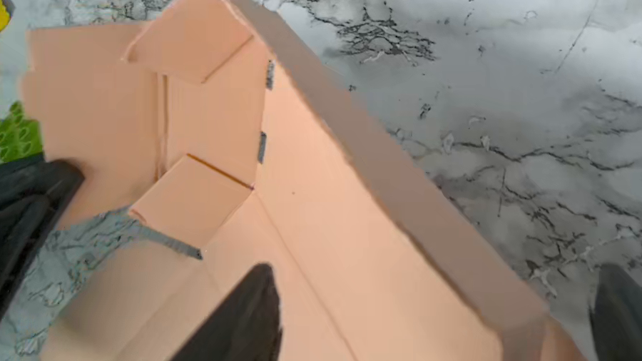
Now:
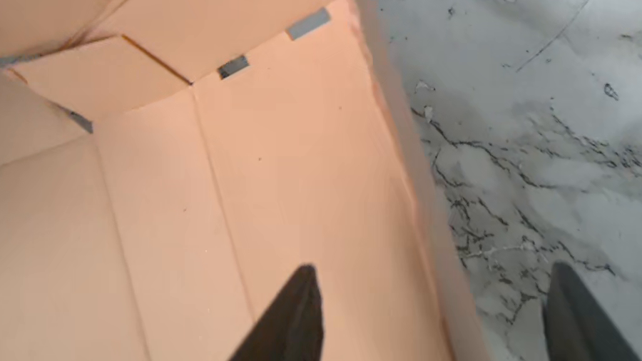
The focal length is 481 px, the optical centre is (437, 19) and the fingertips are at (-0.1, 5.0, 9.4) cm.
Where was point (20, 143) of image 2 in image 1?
[167, 285]
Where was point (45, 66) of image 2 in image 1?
[148, 198]
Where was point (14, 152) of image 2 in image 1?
[165, 293]
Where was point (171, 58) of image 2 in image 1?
[227, 165]
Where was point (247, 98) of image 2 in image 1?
[279, 171]
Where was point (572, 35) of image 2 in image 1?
[600, 17]
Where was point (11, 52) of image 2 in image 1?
[126, 194]
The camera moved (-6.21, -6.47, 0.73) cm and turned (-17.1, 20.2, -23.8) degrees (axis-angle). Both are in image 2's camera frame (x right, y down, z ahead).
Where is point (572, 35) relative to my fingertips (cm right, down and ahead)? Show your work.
In image 1: (600, 17)
Lens distortion: small
Corrected for the turn = (600, 17) rotated by (17.1, -20.2, 23.8) degrees = (447, -93)
Shift in y = -93 - 35 = -128 px
Pixels from centre = -93 - 19 = -112 px
Depth = (focal length · move down - pixels from centre · move ahead) / shift = (481 · (-6.47) - (-112) · 0.73) / (-128) = (-3112.07 - (-81.76)) / (-128) = -3030.31 / (-128) = 23.7 cm
Right of the camera = (x - centre x) · depth / focal length = (572 - 437) · 23.7 / 481 = 6.7 cm
Down from the camera = (y - centre y) · depth / focal length = (35 - 19) · 23.7 / 481 = 0.8 cm
From the fingertips = (right, down, depth) - fingertips = (6.7, 0.8, 23.7) - (-0.1, 5.0, 9.4) = (6.8, -4.2, 14.3) cm
Would the fingertips close on that exact spot? no
